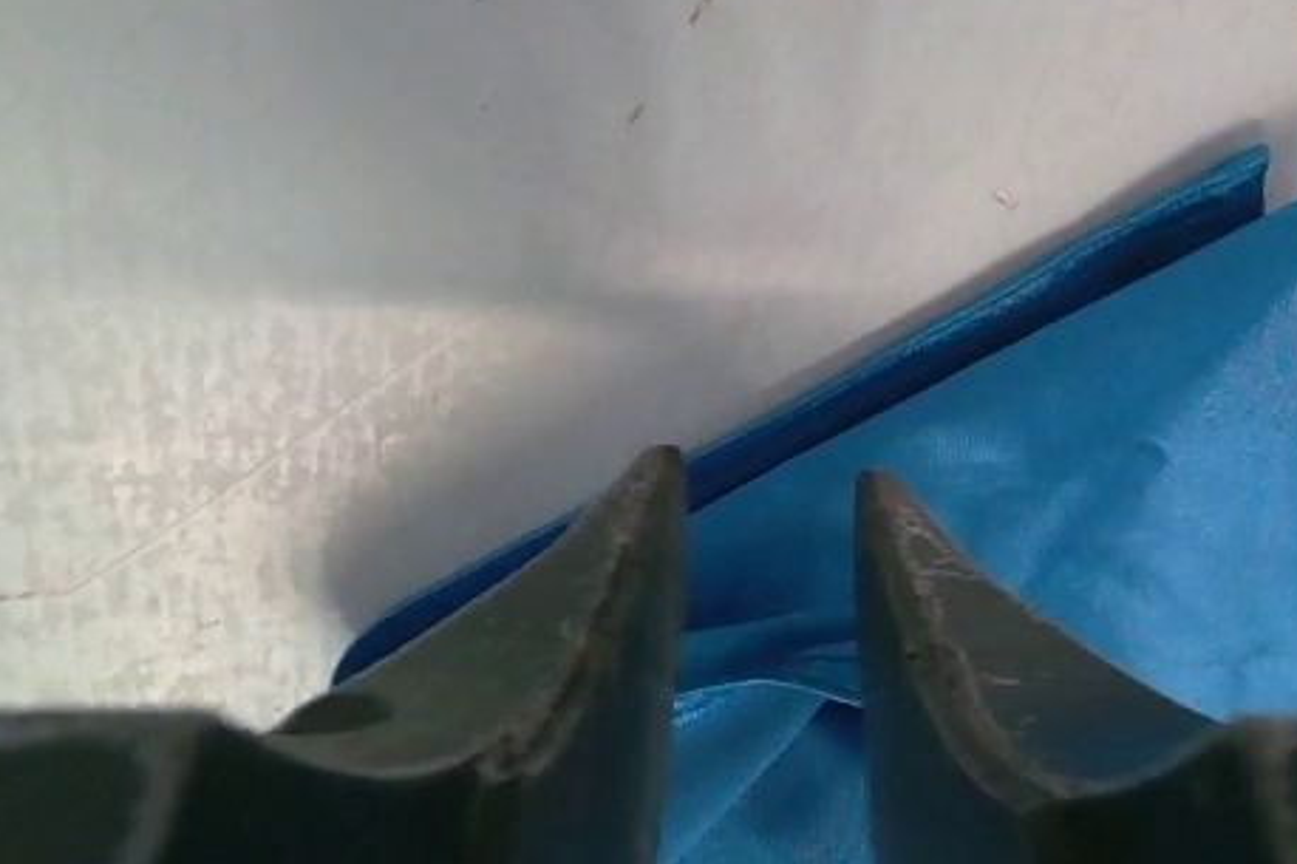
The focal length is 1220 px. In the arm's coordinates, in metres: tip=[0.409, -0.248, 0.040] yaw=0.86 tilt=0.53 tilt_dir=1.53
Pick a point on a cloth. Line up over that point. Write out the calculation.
Cloth: at (1117, 415)
Going straight down, the gripper lands at: (686, 389)
Gap right in the picture ≈ 0.068 m
Gap up in the picture ≈ -0.018 m
Picture right, in the arm's axes = (cos(yaw), sin(yaw)) = (cos(0.86), sin(0.86)) = (0.652, 0.758)
Picture up, in the arm's axes = (-sin(yaw), cos(yaw)) = (-0.758, 0.652)
Move = gap right * picture right + gap up * picture up = 0.068 * (0.652, 0.758) + (-0.018) * (-0.758, 0.652) = (0.058, 0.040) m
Target = tip + move = (0.409, -0.248) + (0.058, 0.040) = (0.467, -0.208) m
Length of the move = sqrt(0.058^2 + 0.040^2) = 0.070 m
Lined up already (within 0.02 m)? 0.070 >= 0.02, so no
